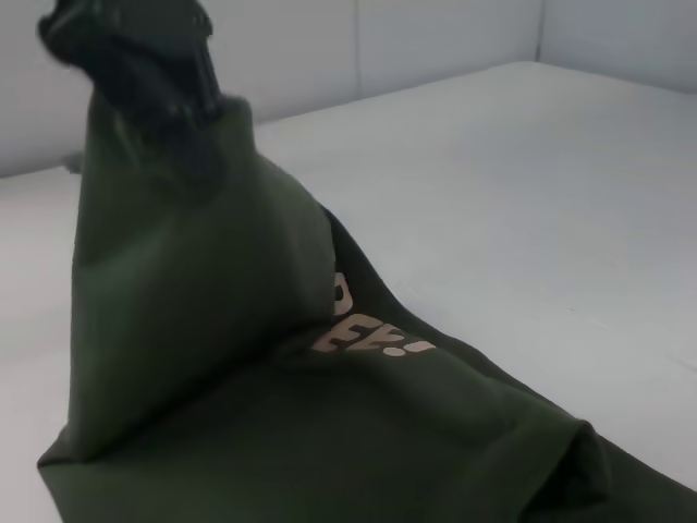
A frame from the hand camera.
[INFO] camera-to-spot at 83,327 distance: 0.347 m.
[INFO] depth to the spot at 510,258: 0.580 m.
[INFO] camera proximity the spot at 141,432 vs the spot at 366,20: The spot at 141,432.
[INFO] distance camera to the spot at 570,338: 0.474 m.
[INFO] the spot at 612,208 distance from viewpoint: 0.663 m.
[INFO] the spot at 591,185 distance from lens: 0.715 m.
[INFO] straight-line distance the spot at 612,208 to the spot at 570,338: 0.241 m.
